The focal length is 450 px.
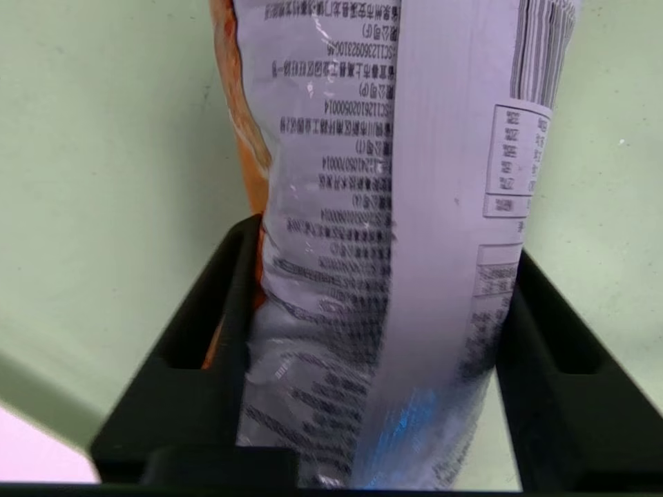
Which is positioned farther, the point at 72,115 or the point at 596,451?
the point at 72,115

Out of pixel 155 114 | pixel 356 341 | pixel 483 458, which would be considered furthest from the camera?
pixel 483 458

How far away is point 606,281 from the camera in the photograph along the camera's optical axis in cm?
14.1

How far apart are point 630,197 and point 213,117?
4.97 inches

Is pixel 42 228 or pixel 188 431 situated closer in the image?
pixel 188 431

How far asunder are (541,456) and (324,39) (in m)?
0.081

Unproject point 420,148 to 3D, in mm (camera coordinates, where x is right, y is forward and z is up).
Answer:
(15, 77, 17)

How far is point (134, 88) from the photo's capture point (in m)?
0.130

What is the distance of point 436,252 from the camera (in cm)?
8.2

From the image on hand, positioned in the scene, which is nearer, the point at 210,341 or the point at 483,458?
the point at 210,341

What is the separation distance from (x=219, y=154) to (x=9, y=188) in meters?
0.069

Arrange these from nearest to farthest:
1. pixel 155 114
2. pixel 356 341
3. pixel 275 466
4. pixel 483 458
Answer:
1. pixel 275 466
2. pixel 356 341
3. pixel 155 114
4. pixel 483 458

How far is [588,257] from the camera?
0.139 metres

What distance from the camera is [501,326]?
0.311 feet

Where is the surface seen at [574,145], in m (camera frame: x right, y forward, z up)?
(0.071, 0.131, 0.030)

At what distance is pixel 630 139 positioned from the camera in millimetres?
130

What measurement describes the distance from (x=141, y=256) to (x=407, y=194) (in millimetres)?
100

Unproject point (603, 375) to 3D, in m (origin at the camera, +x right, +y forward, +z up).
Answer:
(0.048, 0.079, -0.022)

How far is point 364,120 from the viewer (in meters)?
0.076

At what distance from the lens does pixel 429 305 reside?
86 mm

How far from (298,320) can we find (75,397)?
0.117 meters

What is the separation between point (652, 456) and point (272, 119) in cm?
8.1

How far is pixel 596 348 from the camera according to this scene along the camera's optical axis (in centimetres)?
8.4
